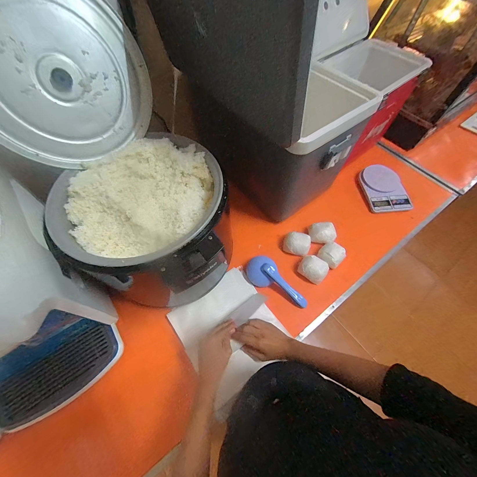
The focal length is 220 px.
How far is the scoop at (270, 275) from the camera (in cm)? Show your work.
Endpoints: (257, 256), (300, 308)
Real size ≈ 20.4 cm
Apparent size = √((300 − 257)² + (308 − 256)²) = 67 px
Depth = focal length × real size / apparent size = 220 × 20.4 / 67 = 67.0 cm
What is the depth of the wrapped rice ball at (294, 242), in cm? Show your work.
Endpoints: (282, 244), (310, 244)
Real size ≈ 9.3 cm
Apparent size = 310 − 282 = 28 px
Depth = focal length × real size / apparent size = 220 × 9.3 / 28 = 73.1 cm
